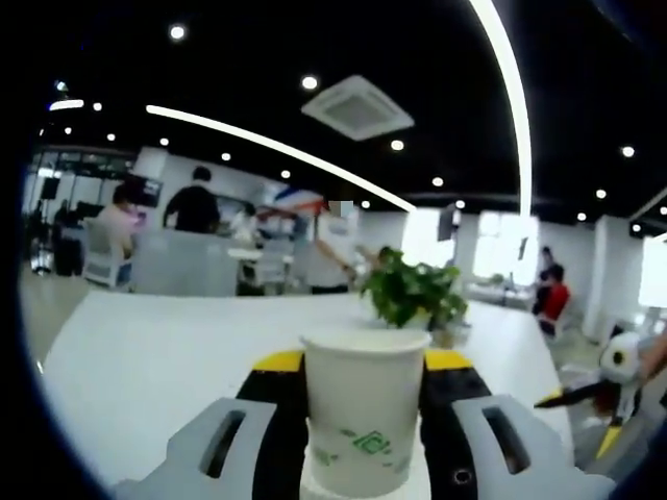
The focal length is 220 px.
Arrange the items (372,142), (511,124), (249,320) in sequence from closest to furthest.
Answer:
1. (249,320)
2. (511,124)
3. (372,142)

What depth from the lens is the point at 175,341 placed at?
0.381 m

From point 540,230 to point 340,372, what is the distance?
5.682 metres

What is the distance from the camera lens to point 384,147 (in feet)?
11.762

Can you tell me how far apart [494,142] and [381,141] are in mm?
1836

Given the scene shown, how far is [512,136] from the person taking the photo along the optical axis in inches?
83.58

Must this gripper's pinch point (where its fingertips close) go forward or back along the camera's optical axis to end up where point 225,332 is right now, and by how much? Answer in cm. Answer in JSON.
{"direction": "forward", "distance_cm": 39.9}

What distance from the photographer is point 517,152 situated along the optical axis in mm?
2421

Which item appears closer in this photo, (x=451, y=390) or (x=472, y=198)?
(x=451, y=390)

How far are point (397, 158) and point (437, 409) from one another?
14.228 feet

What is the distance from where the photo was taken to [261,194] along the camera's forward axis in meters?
4.788

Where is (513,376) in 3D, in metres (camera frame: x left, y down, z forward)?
(-0.453, 0.347, 0.450)

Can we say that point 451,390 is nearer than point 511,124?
Yes

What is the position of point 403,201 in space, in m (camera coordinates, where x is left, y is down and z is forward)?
(-1.282, -1.469, 5.760)

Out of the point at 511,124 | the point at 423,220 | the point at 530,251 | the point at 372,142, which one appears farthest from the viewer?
the point at 423,220

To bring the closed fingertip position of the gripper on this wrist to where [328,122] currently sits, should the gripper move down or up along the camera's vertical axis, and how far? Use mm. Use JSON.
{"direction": "up", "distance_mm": 1637}

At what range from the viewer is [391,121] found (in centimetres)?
207.7

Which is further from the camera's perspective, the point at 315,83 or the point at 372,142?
the point at 372,142

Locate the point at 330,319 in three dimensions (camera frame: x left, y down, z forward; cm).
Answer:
(10.0, 25.0, 85.6)

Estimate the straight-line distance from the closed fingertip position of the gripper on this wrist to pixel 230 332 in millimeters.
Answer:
565

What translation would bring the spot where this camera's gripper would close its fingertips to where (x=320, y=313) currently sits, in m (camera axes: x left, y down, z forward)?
(0.149, 0.191, 0.794)

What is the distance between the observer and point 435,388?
7.3 centimetres

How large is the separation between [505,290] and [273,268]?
3084 millimetres

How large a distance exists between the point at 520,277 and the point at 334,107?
4.938 metres

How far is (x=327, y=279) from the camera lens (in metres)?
1.466

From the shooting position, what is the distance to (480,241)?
15.850 feet

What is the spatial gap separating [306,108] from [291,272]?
6.680ft
